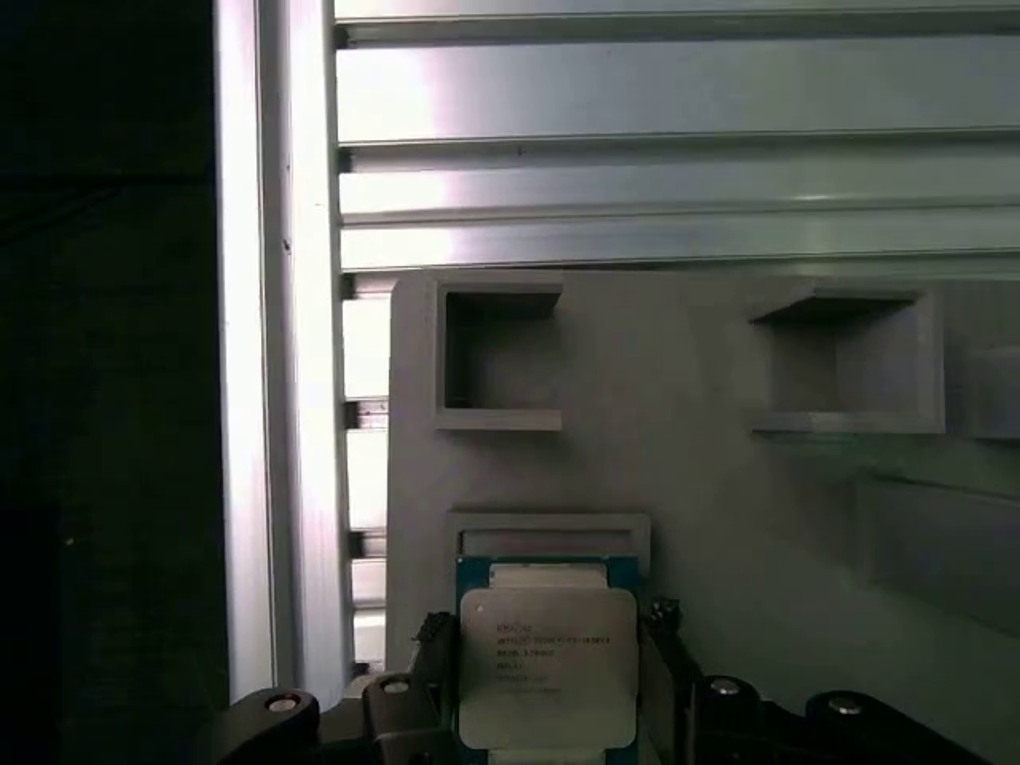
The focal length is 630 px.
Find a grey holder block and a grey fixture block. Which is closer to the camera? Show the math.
Grey holder block: at (855, 351), depth ≈ 18.0 cm
Grey fixture block: at (936, 542), depth ≈ 15.9 cm
Compare the depths: 15.9 < 18.0
Closer to the camera: grey fixture block
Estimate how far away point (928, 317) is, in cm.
15.3
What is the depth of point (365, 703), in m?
0.110
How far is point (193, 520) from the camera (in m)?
1.011
